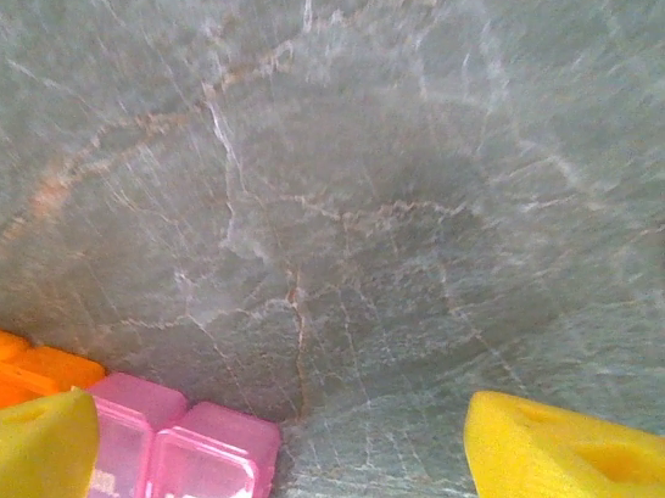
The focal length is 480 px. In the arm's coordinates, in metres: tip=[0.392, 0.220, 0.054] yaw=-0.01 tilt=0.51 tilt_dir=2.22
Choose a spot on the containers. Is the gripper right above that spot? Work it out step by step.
Containers: at (183, 465)
Spot straight below the gripper: (324, 361)
Gap right in the picture ~ -0.030 m
Gap up in the picture ~ -0.022 m
Picture right, in the arm's axes = (cos(yaw), sin(yaw)) = (cos(-0.01), sin(-0.01)) = (1.000, -0.010)
Picture up, in the arm's axes = (-sin(yaw), cos(yaw)) = (0.010, 1.000)
Move = gap right * picture right + gap up * picture up = -0.030 * (1.000, -0.010) + (-0.022) * (0.010, 1.000) = (-0.030, -0.022) m
Goal = tip + move = (0.392, 0.220) + (-0.030, -0.022) = (0.362, 0.198) m
Distance to move = sqrt((-0.030)**2 + (-0.022)**2) = 0.037 m
Lined up (within 0.02 m)? 0.037 >= 0.02, so no
